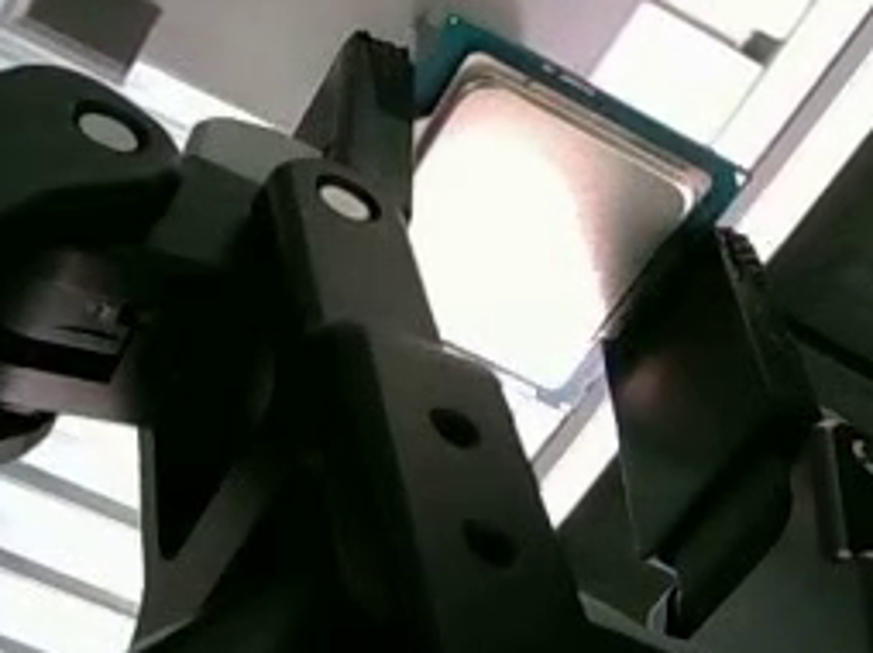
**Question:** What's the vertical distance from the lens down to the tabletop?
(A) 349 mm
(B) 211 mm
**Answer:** A

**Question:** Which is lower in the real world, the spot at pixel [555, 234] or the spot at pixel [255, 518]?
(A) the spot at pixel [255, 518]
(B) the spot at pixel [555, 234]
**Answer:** B

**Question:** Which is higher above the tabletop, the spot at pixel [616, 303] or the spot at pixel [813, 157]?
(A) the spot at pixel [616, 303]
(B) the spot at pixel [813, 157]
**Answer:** A

